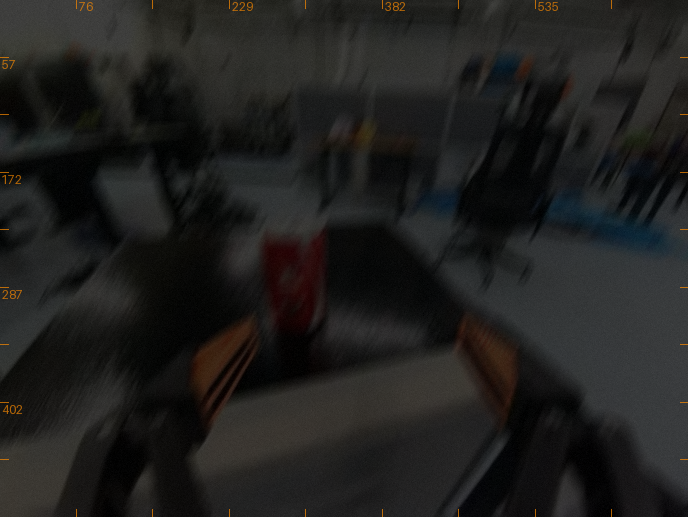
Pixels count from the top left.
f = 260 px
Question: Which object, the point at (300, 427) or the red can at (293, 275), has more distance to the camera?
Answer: red can at (293, 275)

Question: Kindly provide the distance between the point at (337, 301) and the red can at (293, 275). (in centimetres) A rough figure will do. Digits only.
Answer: 10

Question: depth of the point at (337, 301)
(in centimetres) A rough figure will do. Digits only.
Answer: 32

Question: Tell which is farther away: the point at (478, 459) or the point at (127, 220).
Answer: point at (127, 220)

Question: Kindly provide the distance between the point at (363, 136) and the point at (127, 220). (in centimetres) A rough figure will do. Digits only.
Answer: 247

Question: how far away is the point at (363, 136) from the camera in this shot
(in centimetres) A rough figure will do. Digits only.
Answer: 256

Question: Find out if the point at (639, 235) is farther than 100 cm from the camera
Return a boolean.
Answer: True

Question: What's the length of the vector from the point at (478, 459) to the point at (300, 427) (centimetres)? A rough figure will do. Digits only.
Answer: 23

